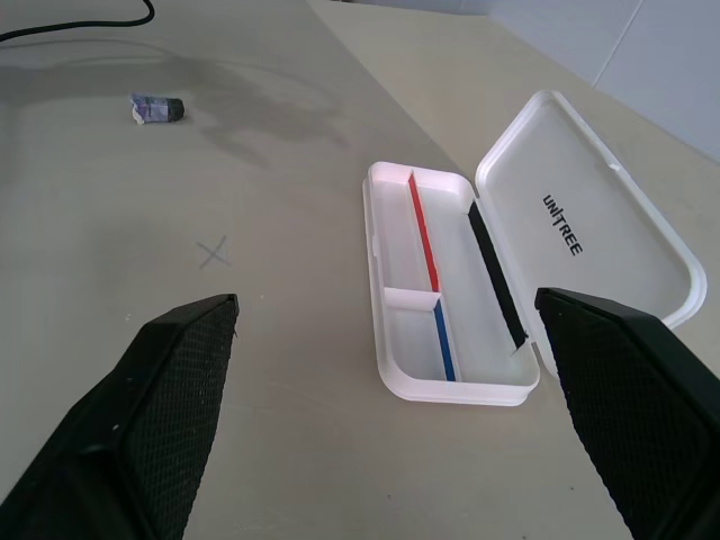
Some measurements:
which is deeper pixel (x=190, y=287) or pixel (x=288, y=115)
pixel (x=288, y=115)
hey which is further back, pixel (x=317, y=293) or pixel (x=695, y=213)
pixel (x=695, y=213)
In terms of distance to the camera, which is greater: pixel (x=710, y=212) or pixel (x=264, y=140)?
pixel (x=710, y=212)
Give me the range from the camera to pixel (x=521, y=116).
approx. 30.8 centimetres
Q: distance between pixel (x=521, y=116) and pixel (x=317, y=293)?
approx. 18.9 centimetres
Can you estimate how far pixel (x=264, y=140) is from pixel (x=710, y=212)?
approx. 44.6 centimetres
